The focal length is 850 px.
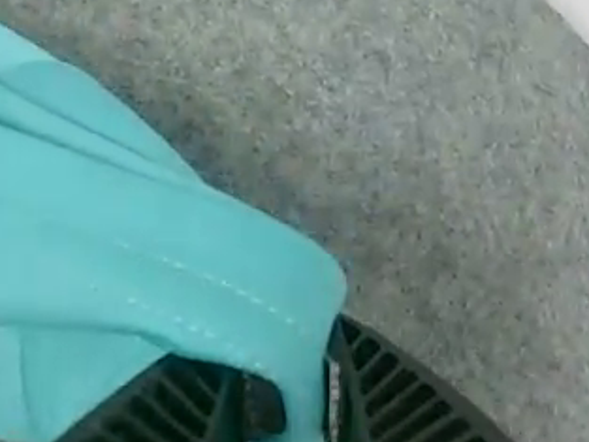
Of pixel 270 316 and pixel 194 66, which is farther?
pixel 194 66

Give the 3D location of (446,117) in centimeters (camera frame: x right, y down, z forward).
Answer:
(7.2, -4.9, 39.6)

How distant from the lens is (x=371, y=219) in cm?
37.4

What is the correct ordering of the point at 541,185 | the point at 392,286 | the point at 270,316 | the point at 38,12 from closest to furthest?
the point at 270,316
the point at 38,12
the point at 392,286
the point at 541,185

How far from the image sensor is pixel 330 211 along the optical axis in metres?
0.366

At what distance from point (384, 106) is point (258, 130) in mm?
63

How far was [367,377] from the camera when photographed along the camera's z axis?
119 mm

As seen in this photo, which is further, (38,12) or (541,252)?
(541,252)

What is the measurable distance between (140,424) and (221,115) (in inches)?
10.04

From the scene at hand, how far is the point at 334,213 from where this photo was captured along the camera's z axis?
1.204 feet

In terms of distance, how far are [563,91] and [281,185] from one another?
16.7 cm

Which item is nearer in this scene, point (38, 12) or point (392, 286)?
point (38, 12)

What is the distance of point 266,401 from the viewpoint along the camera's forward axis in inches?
4.98

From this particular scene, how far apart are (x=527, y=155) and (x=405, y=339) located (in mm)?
115

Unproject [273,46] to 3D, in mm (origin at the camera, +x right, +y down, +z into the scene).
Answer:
(-9, -76, 365)

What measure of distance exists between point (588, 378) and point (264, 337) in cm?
32.7

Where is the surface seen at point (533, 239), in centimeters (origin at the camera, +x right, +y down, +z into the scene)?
(11.7, 0.9, 40.8)

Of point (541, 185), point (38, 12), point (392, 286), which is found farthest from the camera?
point (541, 185)

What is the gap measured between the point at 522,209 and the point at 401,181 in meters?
0.068

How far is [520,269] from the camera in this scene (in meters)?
0.402

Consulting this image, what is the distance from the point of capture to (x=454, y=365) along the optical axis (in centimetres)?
38.2

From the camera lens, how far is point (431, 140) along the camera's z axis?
391mm

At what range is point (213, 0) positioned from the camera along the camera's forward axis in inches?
14.04
